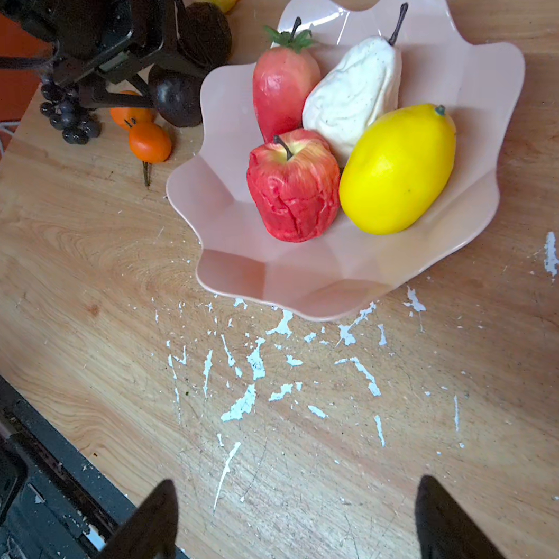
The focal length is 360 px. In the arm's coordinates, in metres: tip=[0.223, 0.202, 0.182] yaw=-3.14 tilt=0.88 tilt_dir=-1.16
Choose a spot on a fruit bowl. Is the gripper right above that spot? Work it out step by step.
Fruit bowl: pixel (321, 277)
Going straight down, the gripper lands at: (401, 446)
Offset right in the picture ≈ -0.043 m
Offset up in the picture ≈ 0.111 m
Picture right, in the arm's axes = (cos(yaw), sin(yaw)) = (cos(-3.14), sin(-3.14)) = (-1.000, -0.002)
Picture up, in the arm's axes = (-sin(yaw), cos(yaw)) = (0.002, -1.000)
Move = offset right * picture right + offset up * picture up = -0.043 * (-1.000, -0.002) + 0.111 * (0.002, -1.000) = (0.043, -0.111) m
New position = tip + move = (0.223, 0.202) + (0.043, -0.111) = (0.266, 0.091) m
Length of the move = sqrt(0.043^2 + (-0.111)^2) = 0.119 m
Lined up (within 0.02 m)? 0.119 >= 0.02, so no
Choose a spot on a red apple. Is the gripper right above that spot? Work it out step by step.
Red apple: pixel (293, 175)
Going straight down, the gripper lands at: (401, 446)
Offset right in the picture ≈ -0.043 m
Offset up in the picture ≈ 0.163 m
Picture right, in the arm's axes = (cos(yaw), sin(yaw)) = (cos(-3.14), sin(-3.14)) = (-1.000, -0.002)
Picture up, in the arm's axes = (-sin(yaw), cos(yaw)) = (0.002, -1.000)
Move = offset right * picture right + offset up * picture up = -0.043 * (-1.000, -0.002) + 0.163 * (0.002, -1.000) = (0.043, -0.163) m
New position = tip + move = (0.223, 0.202) + (0.043, -0.163) = (0.266, 0.039) m
Length of the move = sqrt(0.043^2 + (-0.163)^2) = 0.169 m
Lined up (within 0.02 m)? 0.169 >= 0.02, so no
